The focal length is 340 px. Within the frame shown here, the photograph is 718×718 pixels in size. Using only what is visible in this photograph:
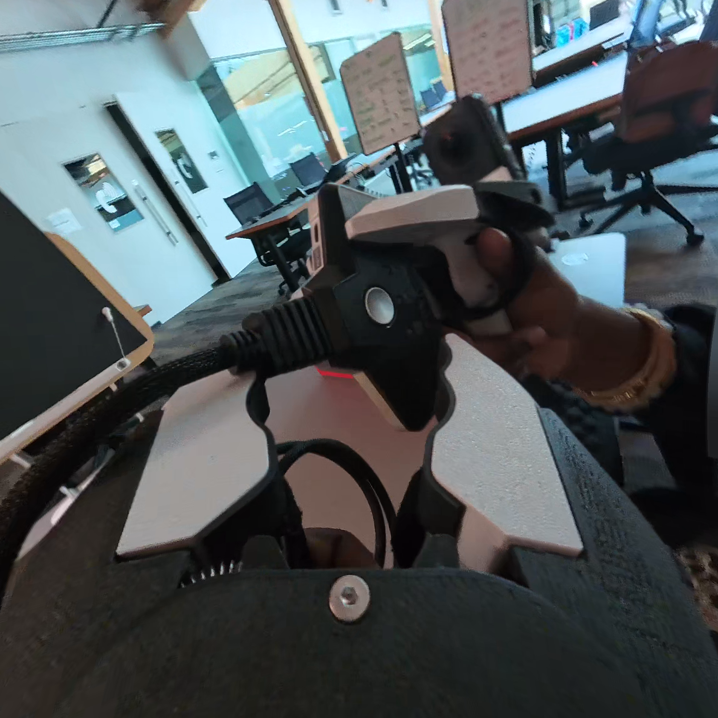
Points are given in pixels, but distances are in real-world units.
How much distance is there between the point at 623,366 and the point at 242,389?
0.244 meters

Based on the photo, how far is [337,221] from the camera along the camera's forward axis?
0.124 m

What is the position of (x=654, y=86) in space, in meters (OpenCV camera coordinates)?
(1.196, -1.103, 1.427)

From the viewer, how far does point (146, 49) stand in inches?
172.87

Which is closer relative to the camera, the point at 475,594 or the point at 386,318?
the point at 475,594

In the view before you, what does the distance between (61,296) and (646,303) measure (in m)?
1.896

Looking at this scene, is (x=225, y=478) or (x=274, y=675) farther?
(x=225, y=478)

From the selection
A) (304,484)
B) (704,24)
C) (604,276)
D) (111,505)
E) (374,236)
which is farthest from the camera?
(704,24)

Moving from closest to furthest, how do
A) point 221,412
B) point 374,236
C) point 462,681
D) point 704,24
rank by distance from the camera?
point 462,681 < point 221,412 < point 374,236 < point 704,24

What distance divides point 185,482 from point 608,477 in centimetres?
8.7

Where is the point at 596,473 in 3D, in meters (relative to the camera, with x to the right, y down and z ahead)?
(0.050, 0.024, 0.073)

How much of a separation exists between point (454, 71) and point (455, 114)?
4.326ft

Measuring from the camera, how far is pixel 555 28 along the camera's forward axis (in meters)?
4.416

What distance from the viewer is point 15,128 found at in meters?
3.430

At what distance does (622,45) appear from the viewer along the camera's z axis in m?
2.066

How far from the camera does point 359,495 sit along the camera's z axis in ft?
1.184

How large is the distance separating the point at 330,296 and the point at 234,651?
0.291ft

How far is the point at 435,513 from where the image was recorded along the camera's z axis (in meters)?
0.073

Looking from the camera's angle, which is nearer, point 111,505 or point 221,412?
point 111,505

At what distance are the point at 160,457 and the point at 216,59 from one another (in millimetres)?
6236

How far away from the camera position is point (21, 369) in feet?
1.479

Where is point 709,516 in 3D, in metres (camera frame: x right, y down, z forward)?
(0.260, 0.118, 0.259)

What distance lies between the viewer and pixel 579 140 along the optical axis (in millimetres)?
2551
